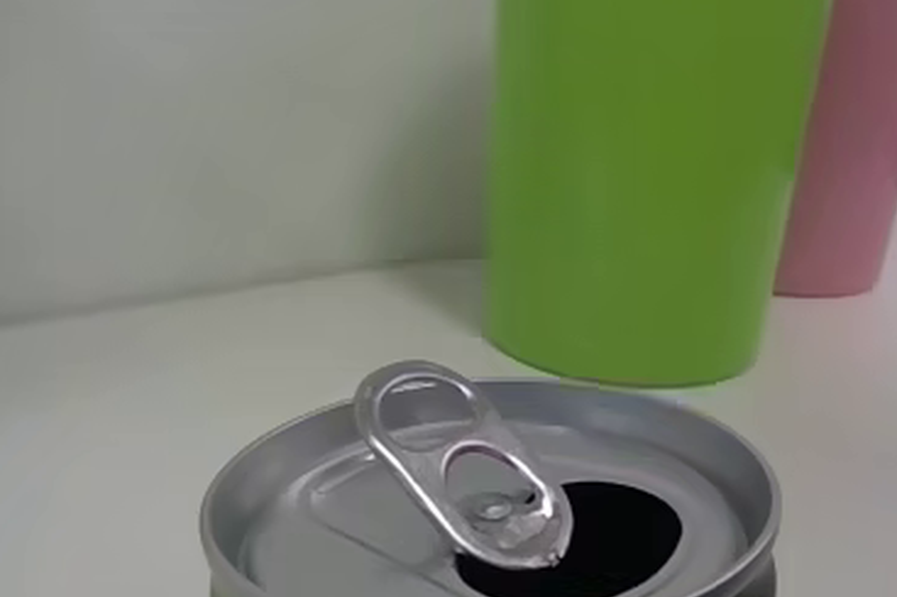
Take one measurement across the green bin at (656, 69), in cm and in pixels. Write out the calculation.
Physical span ≈ 14.4 cm
Edge pixels: (495, 112), (802, 127)
Span in the image = √((802 - 495)² + (127 - 112)²) = 307 px
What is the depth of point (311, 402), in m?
0.430
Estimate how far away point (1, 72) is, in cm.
44.9
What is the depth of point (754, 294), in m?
0.474
